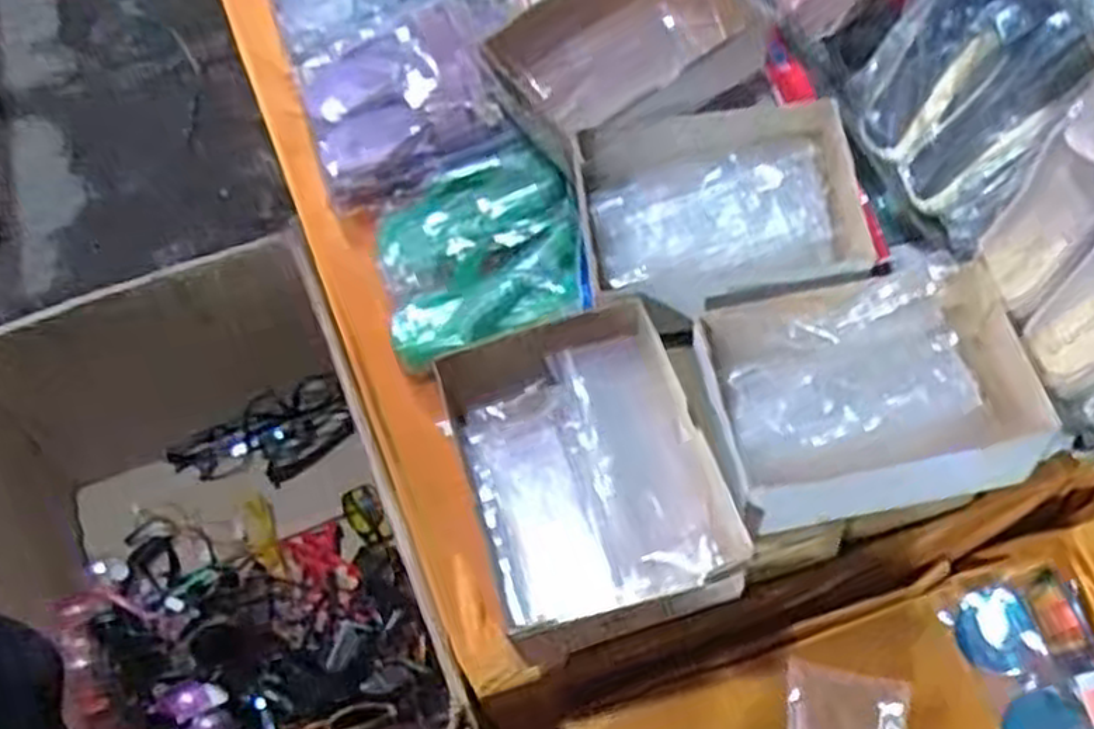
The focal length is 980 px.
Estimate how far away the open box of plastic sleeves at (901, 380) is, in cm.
71.8
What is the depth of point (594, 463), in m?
0.661
